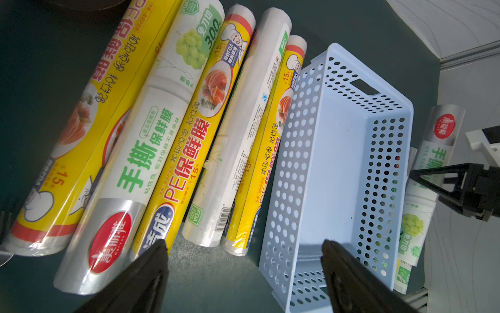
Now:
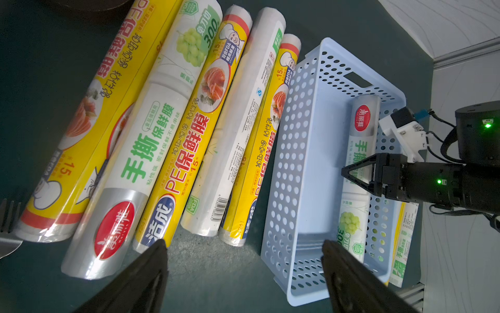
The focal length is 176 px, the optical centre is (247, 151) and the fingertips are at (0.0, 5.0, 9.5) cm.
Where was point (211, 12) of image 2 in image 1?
[213, 12]
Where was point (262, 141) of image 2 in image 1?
[267, 148]
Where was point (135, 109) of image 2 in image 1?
[132, 114]
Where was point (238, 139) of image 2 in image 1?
[243, 146]
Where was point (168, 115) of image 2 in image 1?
[167, 120]
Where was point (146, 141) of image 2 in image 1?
[143, 148]
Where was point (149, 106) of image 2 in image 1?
[147, 111]
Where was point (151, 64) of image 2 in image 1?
[149, 67]
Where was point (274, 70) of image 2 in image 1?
[280, 73]
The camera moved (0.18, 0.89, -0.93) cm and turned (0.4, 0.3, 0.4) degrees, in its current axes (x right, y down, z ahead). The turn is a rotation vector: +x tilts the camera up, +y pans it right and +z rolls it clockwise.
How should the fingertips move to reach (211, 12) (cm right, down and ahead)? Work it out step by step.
In image 1: (213, 12)
Lens distortion: small
Without the rotation = (213, 12) rotated by (-0.4, -0.3, -0.4) degrees = (211, 14)
Shift in y = 14 - 12 = 2 px, too small to triangulate
Estimated depth ≈ 20.9 cm
Right of the camera ≈ -4.2 cm
Down from the camera ≈ -15.5 cm
Offset = (right, down, depth) - fingertips = (-4.2, -15.5, 20.9) - (0.0, 5.0, 9.5) = (-4.2, -20.5, 11.4) cm
Would closing now pinch that exact spot? no
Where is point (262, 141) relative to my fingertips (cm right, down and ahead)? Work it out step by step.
In image 1: (267, 148)
Lens distortion: small
Without the rotation = (267, 148) rotated by (-0.4, -0.3, -0.4) degrees = (266, 149)
Shift in y = 149 - 141 = 8 px, too small to triangulate
Estimated depth ≈ 25.4 cm
Right of the camera = (x - centre x) × depth / focal length = (262 - 247) × 25.4 / 176 = 2.2 cm
Down from the camera = (y - centre y) × depth / focal length = (141 - 151) × 25.4 / 176 = -1.4 cm
Offset = (right, down, depth) - fingertips = (2.2, -1.4, 25.4) - (0.0, 5.0, 9.5) = (2.2, -6.4, 15.9) cm
Would closing now pinch that exact spot? no
